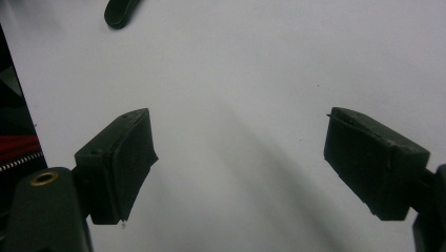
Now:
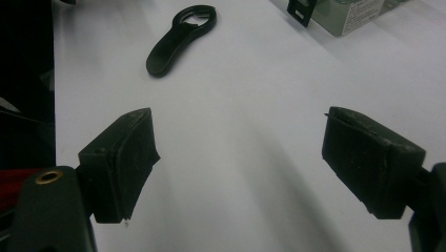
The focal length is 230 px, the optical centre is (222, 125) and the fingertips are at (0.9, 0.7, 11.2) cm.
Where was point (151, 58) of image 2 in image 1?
[109, 8]
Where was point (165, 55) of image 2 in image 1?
[123, 3]
